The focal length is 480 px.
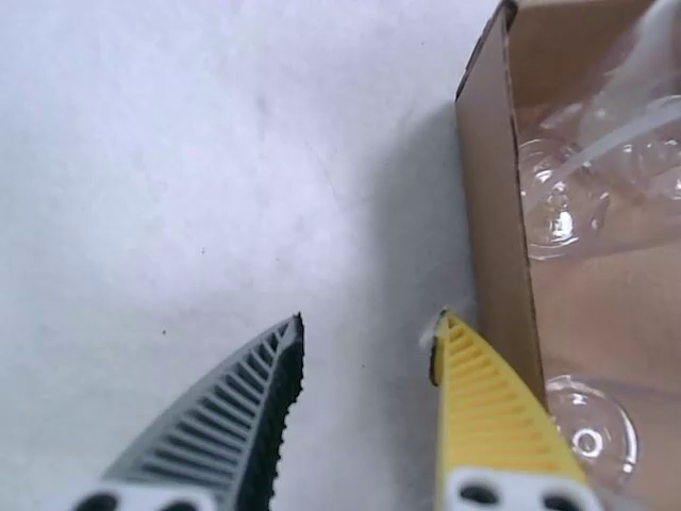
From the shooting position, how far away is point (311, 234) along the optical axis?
162mm

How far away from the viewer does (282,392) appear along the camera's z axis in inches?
4.43

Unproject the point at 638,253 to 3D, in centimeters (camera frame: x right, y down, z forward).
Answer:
(10.0, 0.1, 15.7)

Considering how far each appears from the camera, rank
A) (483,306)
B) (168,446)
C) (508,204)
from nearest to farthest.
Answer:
1. (168,446)
2. (508,204)
3. (483,306)

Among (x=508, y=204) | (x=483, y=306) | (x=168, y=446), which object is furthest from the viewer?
(x=483, y=306)

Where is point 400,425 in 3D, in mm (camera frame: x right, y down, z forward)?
(23, 57, 158)

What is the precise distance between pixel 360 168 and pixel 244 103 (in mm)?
45

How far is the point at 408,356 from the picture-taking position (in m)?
0.160

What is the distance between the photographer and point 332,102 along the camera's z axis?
0.542 feet

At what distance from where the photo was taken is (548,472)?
0.076 meters

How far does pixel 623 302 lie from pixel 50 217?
0.620ft

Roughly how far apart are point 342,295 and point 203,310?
0.151 ft

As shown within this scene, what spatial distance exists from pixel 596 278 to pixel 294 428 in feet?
0.358

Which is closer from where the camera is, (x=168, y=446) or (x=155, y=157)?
(x=168, y=446)

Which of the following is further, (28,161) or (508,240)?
(28,161)

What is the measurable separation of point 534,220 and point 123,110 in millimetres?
141

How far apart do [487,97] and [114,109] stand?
0.394 ft

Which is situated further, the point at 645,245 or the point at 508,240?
the point at 645,245

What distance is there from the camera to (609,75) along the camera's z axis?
0.495 feet

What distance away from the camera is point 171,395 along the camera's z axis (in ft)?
0.519

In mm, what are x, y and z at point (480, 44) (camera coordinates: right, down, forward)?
(41, -56, 132)

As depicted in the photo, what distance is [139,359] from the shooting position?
15.9cm

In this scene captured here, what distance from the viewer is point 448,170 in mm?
164
